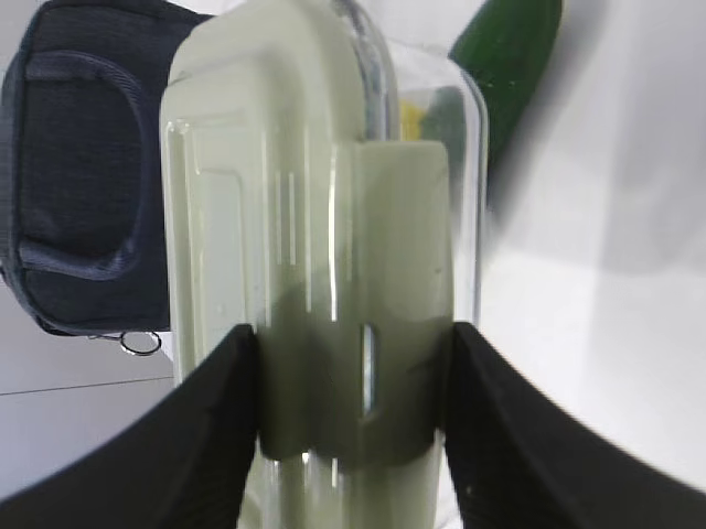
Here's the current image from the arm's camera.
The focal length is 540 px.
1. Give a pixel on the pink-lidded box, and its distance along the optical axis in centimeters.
I don't see the pink-lidded box anywhere in the frame.
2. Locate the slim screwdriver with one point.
There isn't a slim screwdriver in this view.
3. Depth of the point at (x=388, y=271) from the viewer (centimeters)? Tell me briefly.
The camera is 9.8cm from the point at (x=388, y=271).
4. From where the camera stands, is the box at (x=308, y=198) or the point at (x=221, y=177) closer? Tell me briefly.
the box at (x=308, y=198)
5. need distance the point at (x=220, y=432) to the point at (x=343, y=45)
In centimeters, please. Tell me briefly.
About 7.1cm.
